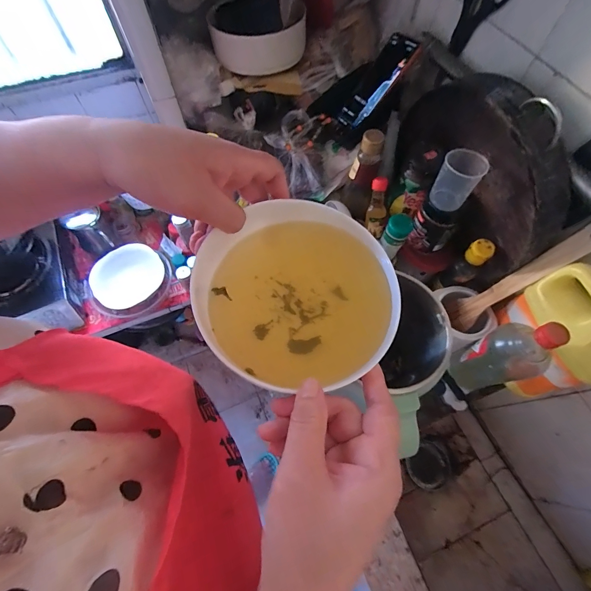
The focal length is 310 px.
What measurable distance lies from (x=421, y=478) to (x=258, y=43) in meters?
0.921

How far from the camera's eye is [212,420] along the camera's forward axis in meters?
0.315

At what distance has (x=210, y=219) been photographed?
225 mm

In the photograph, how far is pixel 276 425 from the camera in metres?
0.201

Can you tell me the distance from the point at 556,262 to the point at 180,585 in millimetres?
536

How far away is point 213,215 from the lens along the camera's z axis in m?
0.223

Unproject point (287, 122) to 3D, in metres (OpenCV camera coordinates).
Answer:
(-0.015, -0.319, 0.571)

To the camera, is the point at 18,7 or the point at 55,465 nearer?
the point at 55,465

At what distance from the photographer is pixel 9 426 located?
7.26 inches

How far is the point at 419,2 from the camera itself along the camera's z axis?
0.519 metres

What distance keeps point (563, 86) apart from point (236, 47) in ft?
1.515

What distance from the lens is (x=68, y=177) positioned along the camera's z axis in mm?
218

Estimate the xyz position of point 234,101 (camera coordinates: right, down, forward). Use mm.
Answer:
(-116, -372, 592)

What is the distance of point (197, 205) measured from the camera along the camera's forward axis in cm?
21.5

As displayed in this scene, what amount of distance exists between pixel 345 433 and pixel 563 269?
403 millimetres

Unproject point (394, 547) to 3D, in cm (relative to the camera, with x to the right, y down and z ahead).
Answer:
(14.8, 37.5, 46.1)

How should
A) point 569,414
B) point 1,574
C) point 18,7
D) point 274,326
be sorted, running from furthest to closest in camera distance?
point 18,7 → point 569,414 → point 274,326 → point 1,574

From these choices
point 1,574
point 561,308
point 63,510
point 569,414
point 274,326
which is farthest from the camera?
point 569,414

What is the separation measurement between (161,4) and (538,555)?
126.7 cm

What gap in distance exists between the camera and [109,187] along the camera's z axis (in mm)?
220

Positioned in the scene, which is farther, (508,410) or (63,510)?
(508,410)

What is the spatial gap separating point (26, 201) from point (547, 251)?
592mm

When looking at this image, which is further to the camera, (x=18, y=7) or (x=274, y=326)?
(x=18, y=7)
